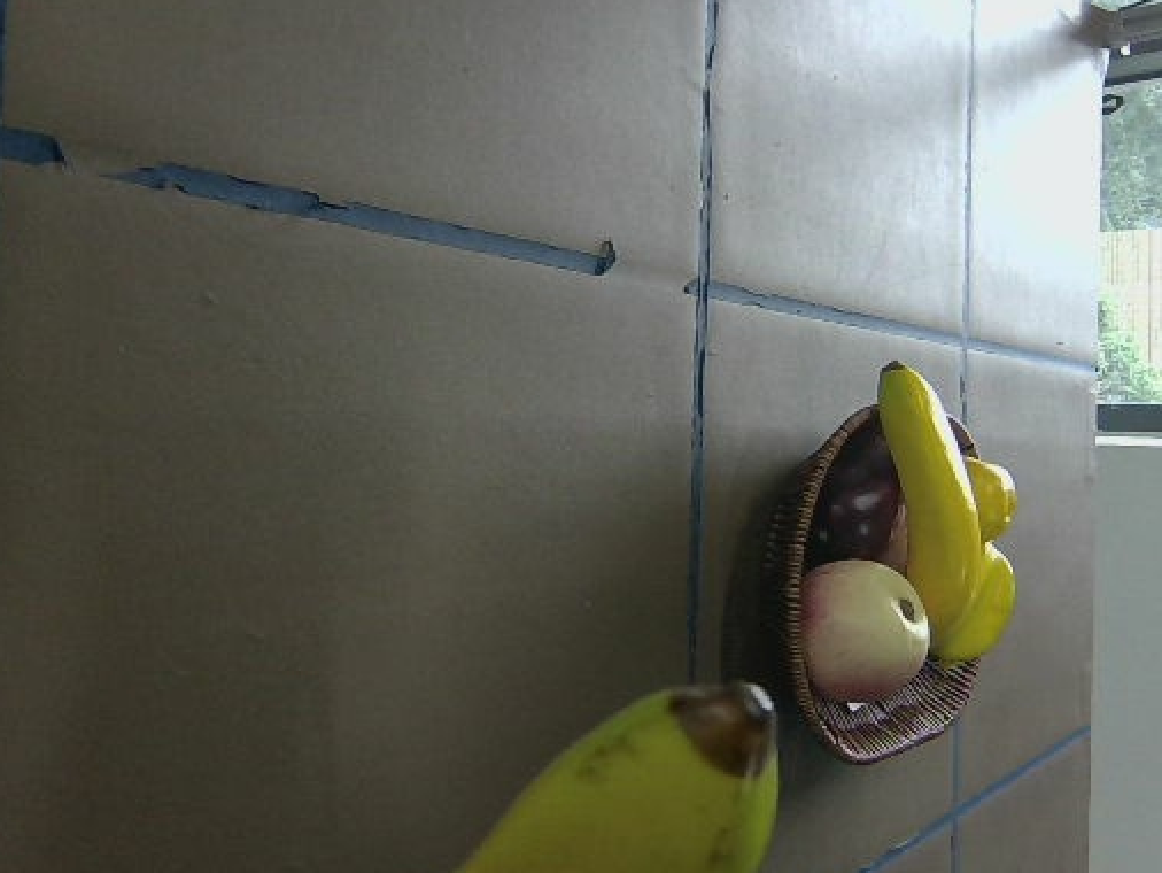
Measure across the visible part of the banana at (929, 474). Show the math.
Actual span ≈ 15.8 cm
Endpoints: (911, 368), (955, 619)
Span in the image = √((955 − 911)² + (619 − 368)²) = 255 px
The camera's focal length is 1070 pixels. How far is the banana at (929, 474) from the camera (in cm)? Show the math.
Distance from the camera = focal length × actual span / span in the image = 1070 × 15.8 / 255 = 66.3 cm
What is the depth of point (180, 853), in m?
0.37
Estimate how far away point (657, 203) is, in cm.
58.4
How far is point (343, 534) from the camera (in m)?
0.43
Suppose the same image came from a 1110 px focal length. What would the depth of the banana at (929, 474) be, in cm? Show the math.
Distance from the camera = focal length × actual span / span in the image = 1110 × 15.8 / 255 = 68.8 cm
